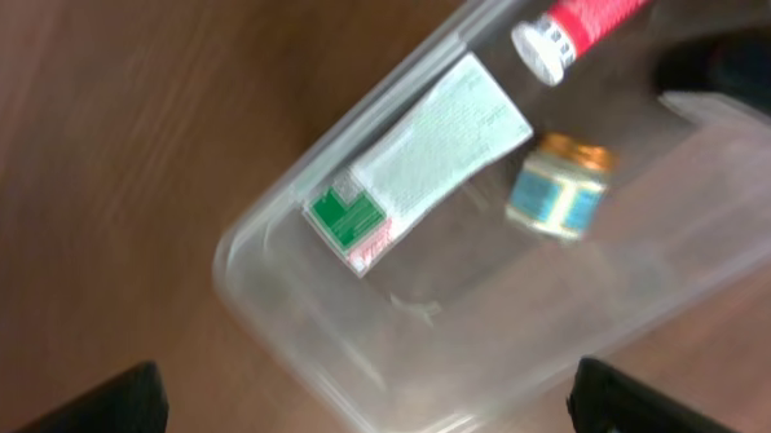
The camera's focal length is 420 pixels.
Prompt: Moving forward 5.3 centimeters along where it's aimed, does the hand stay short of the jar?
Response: yes

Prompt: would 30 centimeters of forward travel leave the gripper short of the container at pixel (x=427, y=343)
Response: no

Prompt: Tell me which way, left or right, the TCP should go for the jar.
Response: right

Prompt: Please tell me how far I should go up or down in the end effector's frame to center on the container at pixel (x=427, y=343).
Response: down 11.8 centimeters

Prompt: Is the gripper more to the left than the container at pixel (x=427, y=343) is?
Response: yes

